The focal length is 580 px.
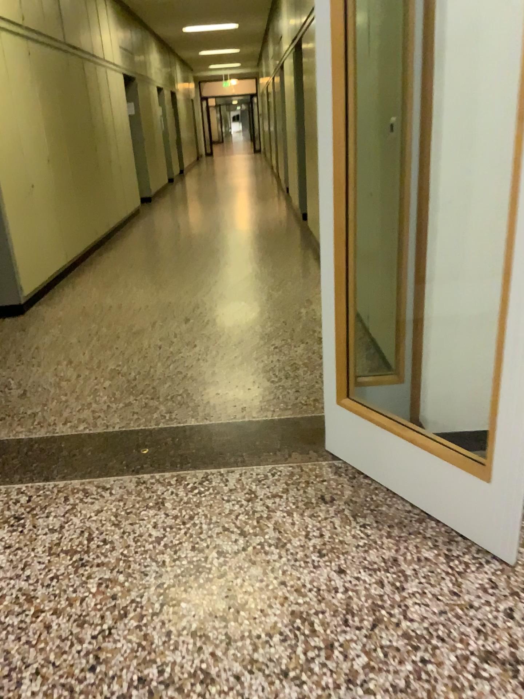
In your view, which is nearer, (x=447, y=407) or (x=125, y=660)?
(x=125, y=660)

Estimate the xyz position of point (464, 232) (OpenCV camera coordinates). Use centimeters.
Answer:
(77, -42, 221)

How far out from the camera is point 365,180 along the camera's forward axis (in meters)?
3.22

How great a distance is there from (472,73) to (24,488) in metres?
2.35

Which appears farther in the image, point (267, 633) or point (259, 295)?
point (259, 295)

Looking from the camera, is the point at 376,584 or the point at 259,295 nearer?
the point at 376,584

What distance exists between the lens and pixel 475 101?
2025mm

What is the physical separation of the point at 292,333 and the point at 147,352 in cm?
99

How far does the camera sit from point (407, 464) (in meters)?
2.15

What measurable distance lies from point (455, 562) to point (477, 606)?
180 mm

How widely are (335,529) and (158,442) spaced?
1.02 metres

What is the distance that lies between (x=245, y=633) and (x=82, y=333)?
3.06 metres

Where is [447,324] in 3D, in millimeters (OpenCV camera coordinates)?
(744, -67, 2324)

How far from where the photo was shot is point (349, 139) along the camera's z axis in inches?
88.4

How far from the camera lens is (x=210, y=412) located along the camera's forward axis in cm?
300

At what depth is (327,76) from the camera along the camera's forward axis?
2018 millimetres

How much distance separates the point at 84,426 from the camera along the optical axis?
9.71 ft

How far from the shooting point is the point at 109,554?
6.70ft

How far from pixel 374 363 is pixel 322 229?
1.15 meters

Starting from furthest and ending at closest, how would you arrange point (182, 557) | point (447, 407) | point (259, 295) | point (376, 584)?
point (259, 295) > point (447, 407) > point (182, 557) > point (376, 584)

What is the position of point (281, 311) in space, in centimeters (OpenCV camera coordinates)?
(16, -24, 449)

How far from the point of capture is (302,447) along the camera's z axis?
2.63 metres

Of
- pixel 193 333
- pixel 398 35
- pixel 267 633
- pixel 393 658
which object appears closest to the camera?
pixel 393 658
